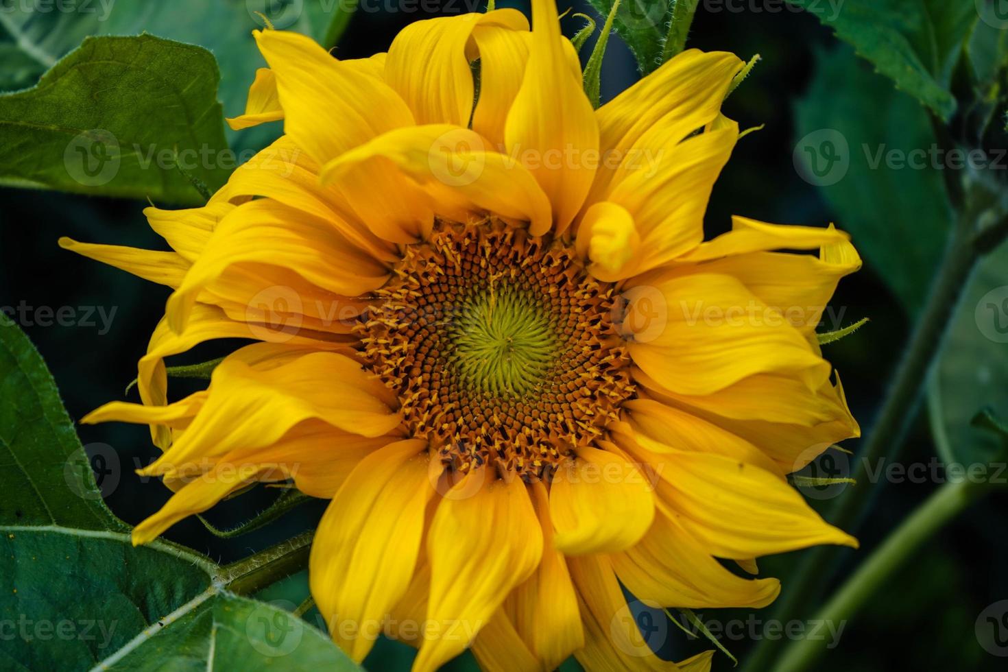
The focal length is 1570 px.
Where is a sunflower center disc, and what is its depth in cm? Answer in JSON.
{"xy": [499, 347], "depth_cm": 31.0}
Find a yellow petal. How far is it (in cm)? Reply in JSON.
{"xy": [278, 404], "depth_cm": 27.2}
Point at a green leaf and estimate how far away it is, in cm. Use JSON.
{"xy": [875, 171], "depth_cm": 44.2}
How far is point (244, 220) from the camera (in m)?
0.279
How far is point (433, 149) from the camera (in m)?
0.267
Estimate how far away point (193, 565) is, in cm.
29.8
